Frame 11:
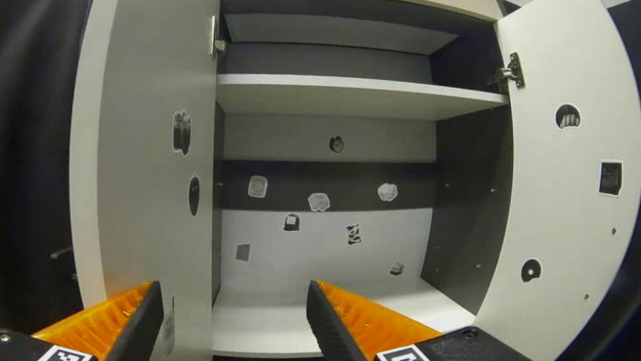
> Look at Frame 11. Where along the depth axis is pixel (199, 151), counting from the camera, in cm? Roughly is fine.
Looks like 28 cm.
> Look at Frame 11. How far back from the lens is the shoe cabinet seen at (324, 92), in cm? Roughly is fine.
It's about 41 cm away.
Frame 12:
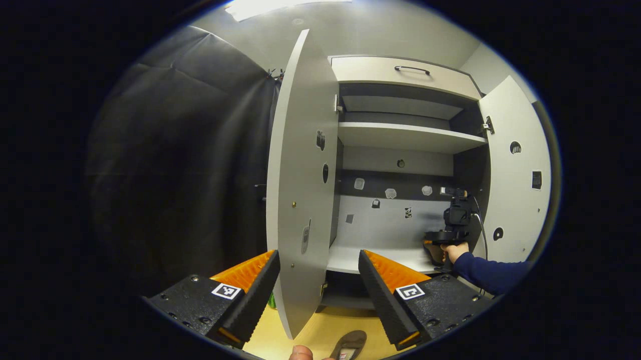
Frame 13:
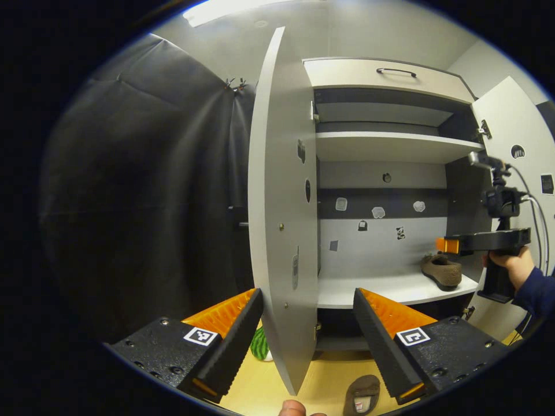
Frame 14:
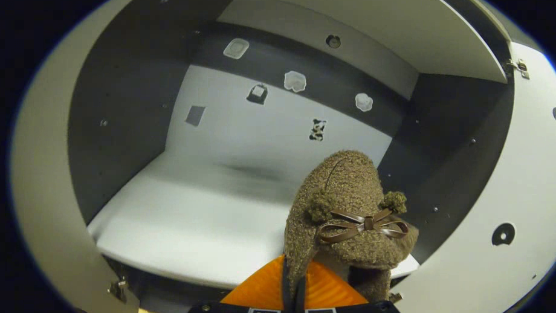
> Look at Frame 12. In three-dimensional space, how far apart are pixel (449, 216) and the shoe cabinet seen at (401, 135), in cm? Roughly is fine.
Best guess: 30 cm.
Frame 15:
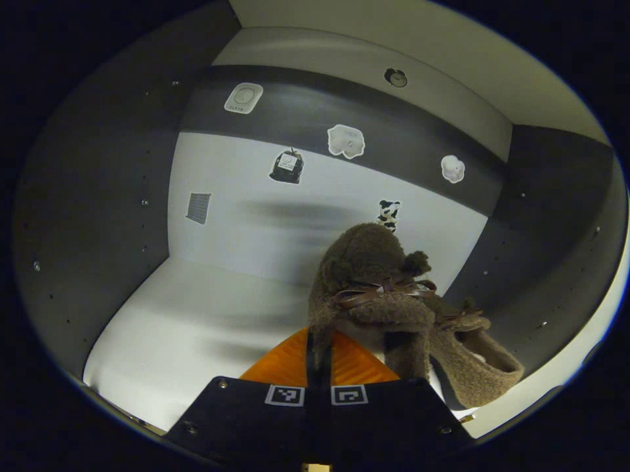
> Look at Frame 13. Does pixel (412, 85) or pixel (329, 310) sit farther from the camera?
Pixel (329, 310), I'd say.
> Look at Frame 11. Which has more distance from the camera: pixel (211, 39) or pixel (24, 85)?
It's pixel (24, 85).
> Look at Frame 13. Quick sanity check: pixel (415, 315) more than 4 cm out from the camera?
yep
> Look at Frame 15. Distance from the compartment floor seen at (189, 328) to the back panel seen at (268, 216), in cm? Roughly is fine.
It's about 19 cm.
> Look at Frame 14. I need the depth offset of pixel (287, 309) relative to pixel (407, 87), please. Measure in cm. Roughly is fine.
Just about -30 cm.
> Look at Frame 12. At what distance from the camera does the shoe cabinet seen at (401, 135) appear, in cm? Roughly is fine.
Close to 42 cm.
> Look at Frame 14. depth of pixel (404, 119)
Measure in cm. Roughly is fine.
About 40 cm.
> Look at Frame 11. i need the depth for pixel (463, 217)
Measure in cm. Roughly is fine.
That's 58 cm.
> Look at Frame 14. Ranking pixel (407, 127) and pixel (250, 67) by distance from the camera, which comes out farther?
Pixel (407, 127).
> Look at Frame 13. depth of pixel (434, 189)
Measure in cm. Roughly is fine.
Somewhere near 48 cm.
